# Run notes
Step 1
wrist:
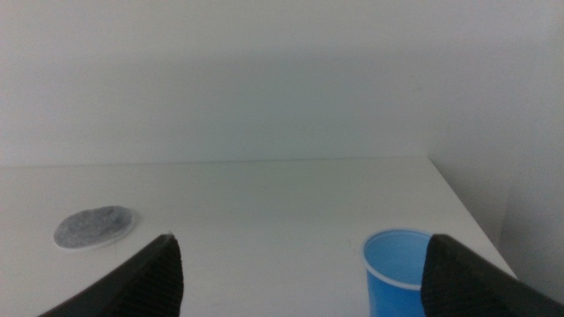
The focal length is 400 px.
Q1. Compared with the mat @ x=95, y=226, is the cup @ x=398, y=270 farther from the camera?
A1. no

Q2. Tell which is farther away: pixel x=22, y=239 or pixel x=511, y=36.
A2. pixel x=511, y=36

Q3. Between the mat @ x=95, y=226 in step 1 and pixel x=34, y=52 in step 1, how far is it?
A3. 11.9 in

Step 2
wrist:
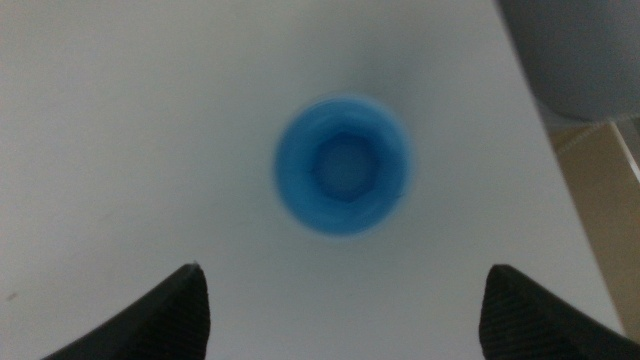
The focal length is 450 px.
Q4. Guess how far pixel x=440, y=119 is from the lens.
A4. 11.7 in

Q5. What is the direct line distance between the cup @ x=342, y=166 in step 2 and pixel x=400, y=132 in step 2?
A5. 1.8 in

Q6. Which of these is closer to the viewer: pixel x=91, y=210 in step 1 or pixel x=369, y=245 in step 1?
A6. pixel x=369, y=245 in step 1

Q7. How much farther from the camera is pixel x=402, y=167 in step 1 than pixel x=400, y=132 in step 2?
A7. 12.6 in

